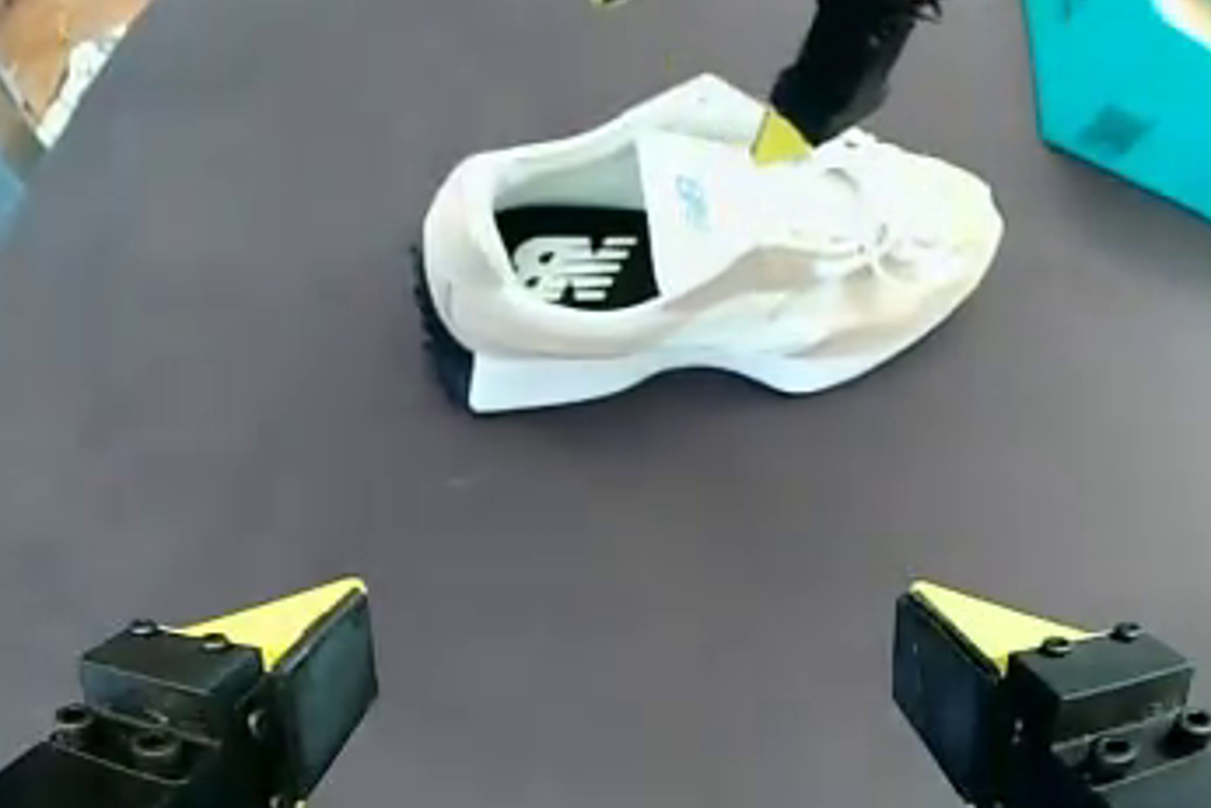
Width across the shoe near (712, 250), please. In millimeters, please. My estimate is 126 mm.
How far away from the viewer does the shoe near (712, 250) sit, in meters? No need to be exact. Approximately 0.29 m.
